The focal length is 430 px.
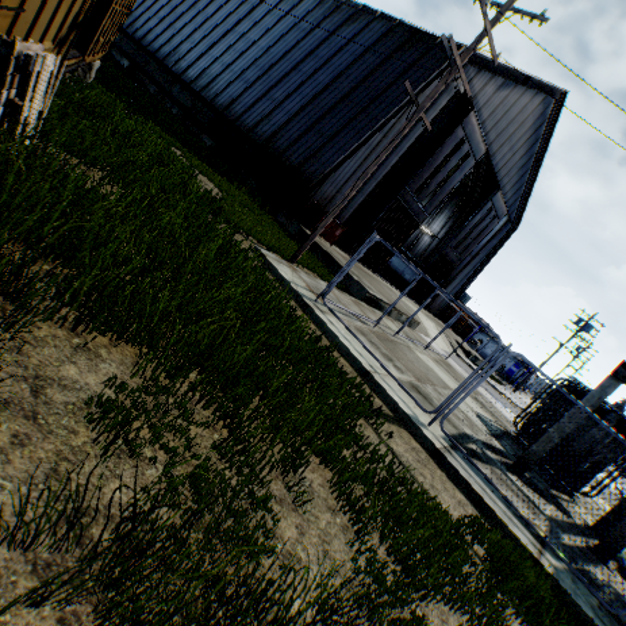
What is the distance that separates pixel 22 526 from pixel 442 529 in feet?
15.3

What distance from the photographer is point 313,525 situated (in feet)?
12.7

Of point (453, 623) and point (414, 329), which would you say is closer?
point (453, 623)

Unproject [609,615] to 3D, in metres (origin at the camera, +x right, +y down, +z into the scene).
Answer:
(4.54, 4.63, 7.24)

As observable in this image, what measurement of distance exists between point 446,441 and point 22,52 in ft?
29.6

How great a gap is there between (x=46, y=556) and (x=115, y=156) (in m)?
7.56

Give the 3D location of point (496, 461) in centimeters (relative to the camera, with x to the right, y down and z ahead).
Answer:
(428, 344, 1061)

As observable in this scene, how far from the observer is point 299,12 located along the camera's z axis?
80.6 feet

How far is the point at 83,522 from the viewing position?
2.38 metres

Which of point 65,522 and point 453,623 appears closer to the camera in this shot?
point 65,522

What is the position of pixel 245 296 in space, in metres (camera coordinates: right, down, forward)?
(-0.98, -0.25, 6.16)

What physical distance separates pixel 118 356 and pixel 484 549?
214 inches

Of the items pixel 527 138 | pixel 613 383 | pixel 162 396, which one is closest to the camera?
pixel 162 396

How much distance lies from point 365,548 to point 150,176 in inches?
278

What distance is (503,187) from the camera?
32.6 m

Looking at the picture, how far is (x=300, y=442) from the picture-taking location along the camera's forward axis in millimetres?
4420

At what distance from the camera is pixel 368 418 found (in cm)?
710

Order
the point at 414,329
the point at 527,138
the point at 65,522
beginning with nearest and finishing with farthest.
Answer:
1. the point at 65,522
2. the point at 414,329
3. the point at 527,138

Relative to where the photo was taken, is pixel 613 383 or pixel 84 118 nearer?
pixel 84 118

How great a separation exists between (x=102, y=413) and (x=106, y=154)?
20.1 feet

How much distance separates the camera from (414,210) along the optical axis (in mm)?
26701

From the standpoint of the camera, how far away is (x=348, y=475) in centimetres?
446

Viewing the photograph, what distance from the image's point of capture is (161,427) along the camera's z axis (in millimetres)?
3252
